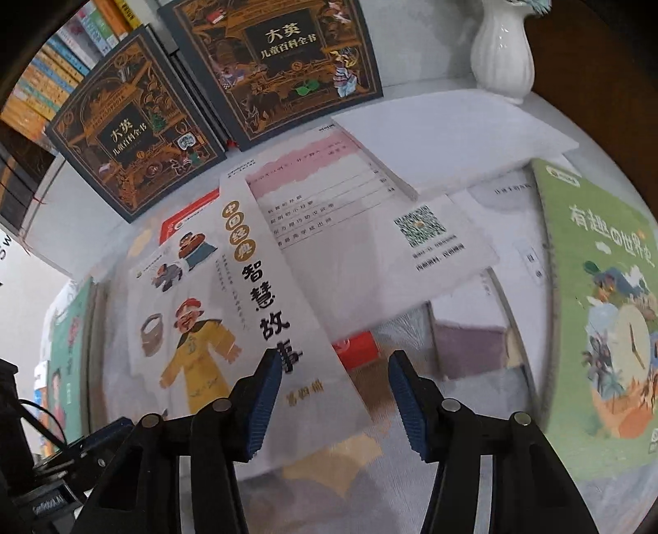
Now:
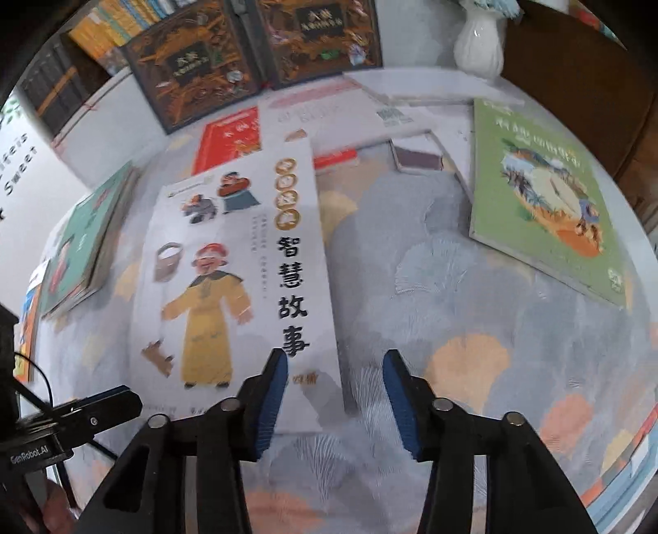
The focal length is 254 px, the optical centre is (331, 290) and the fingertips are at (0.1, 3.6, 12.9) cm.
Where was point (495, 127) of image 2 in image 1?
[572, 228]
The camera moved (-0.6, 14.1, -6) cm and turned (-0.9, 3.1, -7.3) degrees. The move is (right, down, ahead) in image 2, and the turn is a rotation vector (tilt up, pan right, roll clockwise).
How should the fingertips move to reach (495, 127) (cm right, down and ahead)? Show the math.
Match in image 1: (572, 228)
Lens distortion: too large to triangulate
Depth ≈ 17.2 cm
Right of the camera ≈ 16.1 cm
Down from the camera ≈ -16.1 cm
From the fingertips = (right, down, depth) − fingertips = (16.1, -16.1, 17.2) − (0.1, 3.6, 12.9) = (16.0, -19.7, 4.3) cm
Is that point where the fingertips would close? no
